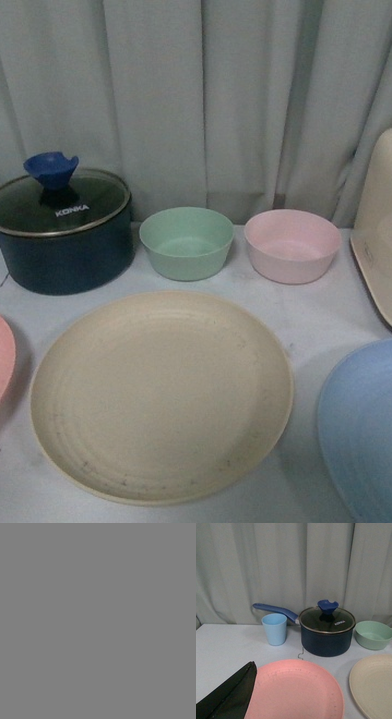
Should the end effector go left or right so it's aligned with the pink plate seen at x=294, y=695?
The answer is left.
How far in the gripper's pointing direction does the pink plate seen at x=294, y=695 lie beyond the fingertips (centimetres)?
17.6 cm or so.
